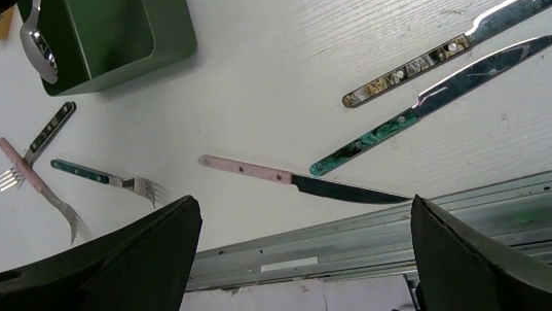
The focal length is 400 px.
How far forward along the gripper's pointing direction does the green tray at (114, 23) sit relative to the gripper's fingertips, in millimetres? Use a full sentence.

The forward distance from the fingertips along the tool axis to the green tray at (114, 23) is 333 mm.

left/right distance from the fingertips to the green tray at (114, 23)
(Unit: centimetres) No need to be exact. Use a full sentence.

Laterally, the green tray at (114, 23) lies away from the gripper tips by 24 cm left.

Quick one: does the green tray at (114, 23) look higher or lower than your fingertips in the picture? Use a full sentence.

In the picture, the green tray at (114, 23) appears higher than the fingertips.

